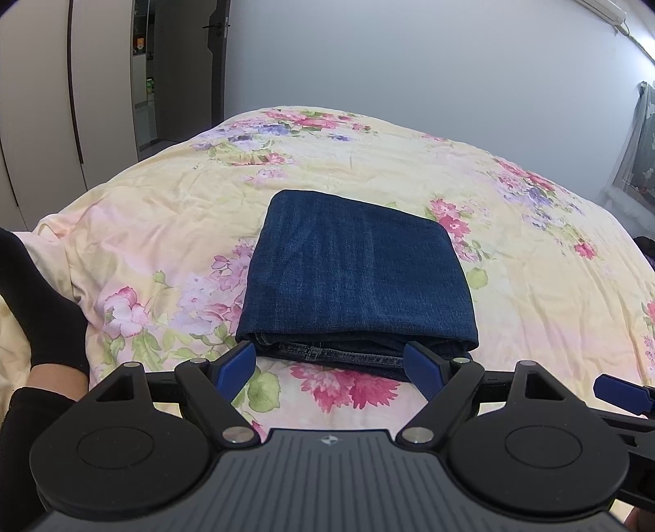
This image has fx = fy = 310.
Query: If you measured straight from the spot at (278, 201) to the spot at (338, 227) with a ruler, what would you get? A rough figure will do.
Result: roughly 83 millimeters
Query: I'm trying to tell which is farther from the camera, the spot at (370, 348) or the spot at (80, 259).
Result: It would be the spot at (80, 259).
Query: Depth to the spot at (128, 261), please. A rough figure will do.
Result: Looks like 342 millimeters.
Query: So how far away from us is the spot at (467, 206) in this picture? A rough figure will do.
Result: 593 millimeters from the camera.
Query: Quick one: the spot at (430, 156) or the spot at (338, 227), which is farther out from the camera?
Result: The farther one is the spot at (430, 156).
